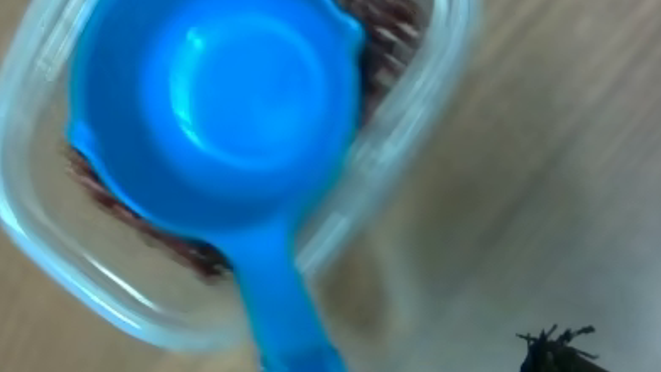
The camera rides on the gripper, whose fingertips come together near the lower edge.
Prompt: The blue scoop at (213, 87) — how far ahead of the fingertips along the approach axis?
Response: It's 11.3 centimetres.

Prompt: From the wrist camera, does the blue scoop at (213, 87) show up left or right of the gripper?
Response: Looks like left.

